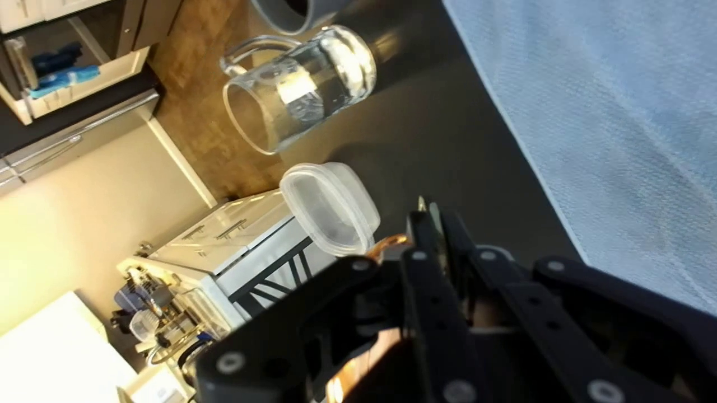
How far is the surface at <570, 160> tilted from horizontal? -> About 2 degrees.
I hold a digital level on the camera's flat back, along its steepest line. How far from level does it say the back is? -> About 61 degrees.
